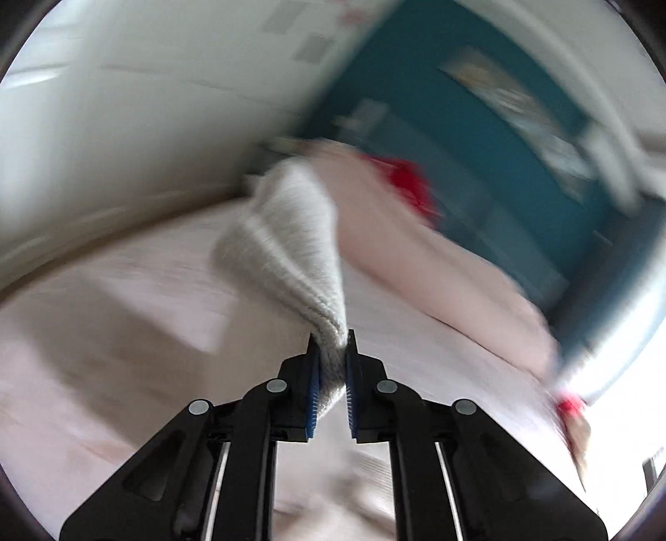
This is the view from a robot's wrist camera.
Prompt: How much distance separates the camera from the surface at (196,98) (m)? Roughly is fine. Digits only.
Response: 0.71

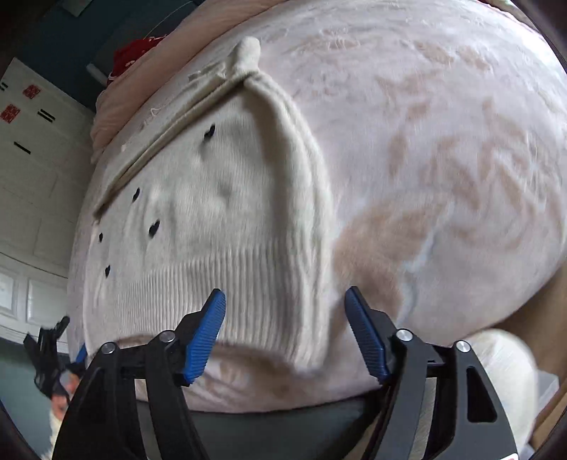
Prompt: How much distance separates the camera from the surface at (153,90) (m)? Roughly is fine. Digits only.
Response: 0.62

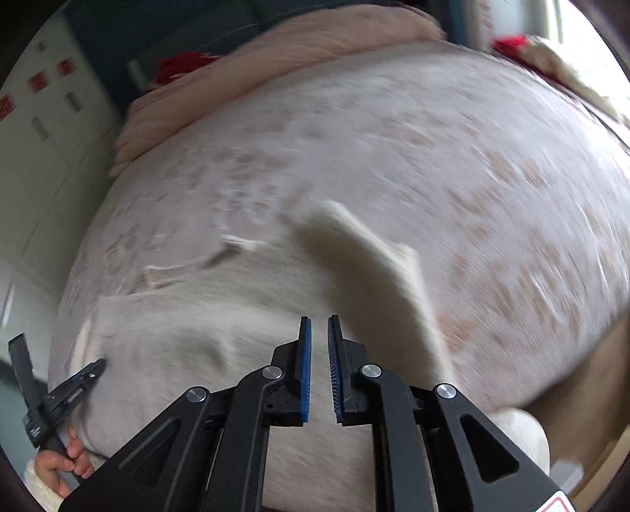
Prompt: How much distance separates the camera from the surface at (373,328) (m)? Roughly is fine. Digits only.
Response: 0.17

